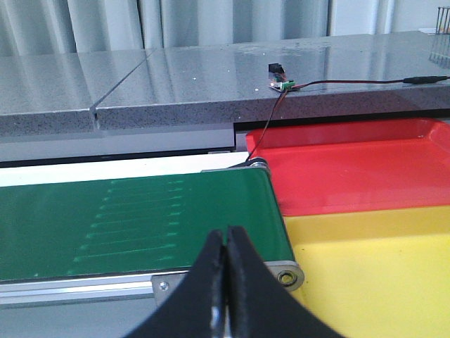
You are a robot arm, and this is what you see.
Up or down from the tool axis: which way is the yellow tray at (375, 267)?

down

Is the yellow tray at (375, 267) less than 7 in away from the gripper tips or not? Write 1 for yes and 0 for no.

0

